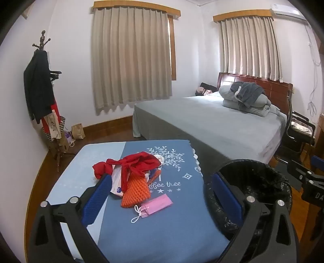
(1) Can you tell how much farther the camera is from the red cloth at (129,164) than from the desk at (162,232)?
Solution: 0.087 metres.
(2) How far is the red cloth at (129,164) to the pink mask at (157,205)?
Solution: 0.134 metres.
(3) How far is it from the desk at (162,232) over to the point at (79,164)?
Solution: 0.464 metres.
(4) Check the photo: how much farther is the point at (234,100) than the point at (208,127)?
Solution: 0.516 metres.
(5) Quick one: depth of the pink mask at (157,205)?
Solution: 0.296 metres.
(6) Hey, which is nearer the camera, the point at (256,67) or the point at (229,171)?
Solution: The point at (229,171).
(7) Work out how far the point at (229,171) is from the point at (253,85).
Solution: 1.398 metres.
